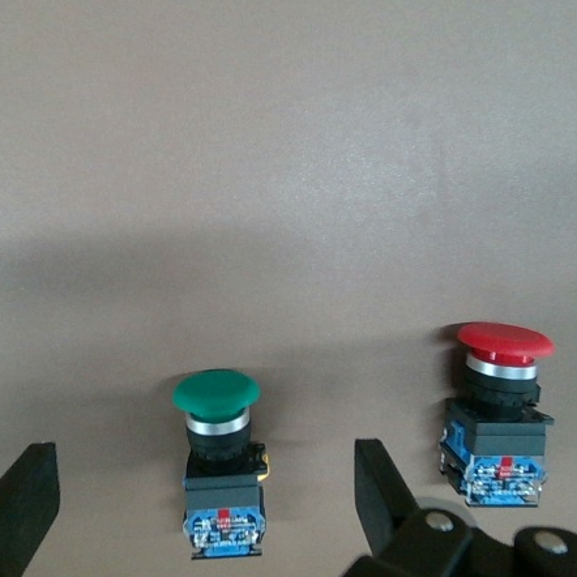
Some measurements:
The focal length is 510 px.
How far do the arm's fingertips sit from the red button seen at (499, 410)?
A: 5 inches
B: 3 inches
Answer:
A
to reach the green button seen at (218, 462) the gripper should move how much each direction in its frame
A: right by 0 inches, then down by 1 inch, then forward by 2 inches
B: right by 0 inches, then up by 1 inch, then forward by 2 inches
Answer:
A
